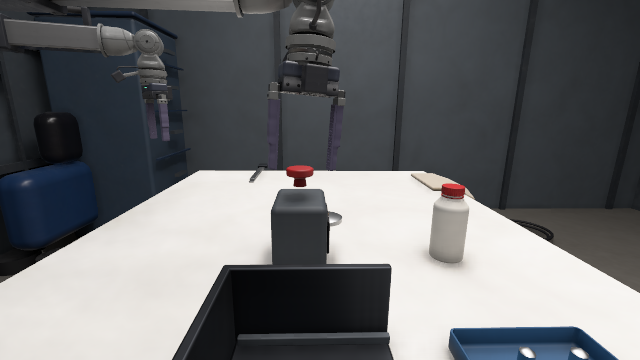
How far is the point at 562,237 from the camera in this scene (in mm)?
2793

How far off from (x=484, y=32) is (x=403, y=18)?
0.87 meters

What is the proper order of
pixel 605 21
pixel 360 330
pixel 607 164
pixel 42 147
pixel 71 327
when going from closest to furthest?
pixel 360 330 → pixel 71 327 → pixel 42 147 → pixel 605 21 → pixel 607 164

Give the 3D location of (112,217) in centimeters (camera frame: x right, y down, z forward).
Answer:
(-181.3, 32.8, 264.0)

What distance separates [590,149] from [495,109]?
1249mm

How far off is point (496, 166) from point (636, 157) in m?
1.64

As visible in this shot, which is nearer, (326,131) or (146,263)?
(146,263)

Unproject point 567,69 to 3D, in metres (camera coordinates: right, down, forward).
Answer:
(2.653, -1.185, 3.240)

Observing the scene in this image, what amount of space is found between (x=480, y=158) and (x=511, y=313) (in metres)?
3.39

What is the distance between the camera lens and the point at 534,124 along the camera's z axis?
132.57 inches

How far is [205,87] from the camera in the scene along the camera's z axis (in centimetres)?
317.0

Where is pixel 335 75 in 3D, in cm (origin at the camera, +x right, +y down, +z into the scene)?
(2.2, -14.6, 42.3)

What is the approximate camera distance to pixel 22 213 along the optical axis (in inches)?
78.80

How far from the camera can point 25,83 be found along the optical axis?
235.4cm

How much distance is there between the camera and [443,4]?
305.4 centimetres

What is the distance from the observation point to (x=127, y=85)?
2391 millimetres

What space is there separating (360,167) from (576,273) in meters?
2.87

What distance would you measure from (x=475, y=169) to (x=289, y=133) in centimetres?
216.0

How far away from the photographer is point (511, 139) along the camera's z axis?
335.8cm

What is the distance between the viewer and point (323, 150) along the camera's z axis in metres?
3.36

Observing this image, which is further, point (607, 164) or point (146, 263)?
point (607, 164)

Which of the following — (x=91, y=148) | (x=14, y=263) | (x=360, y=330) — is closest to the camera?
(x=360, y=330)

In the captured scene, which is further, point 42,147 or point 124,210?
point 124,210
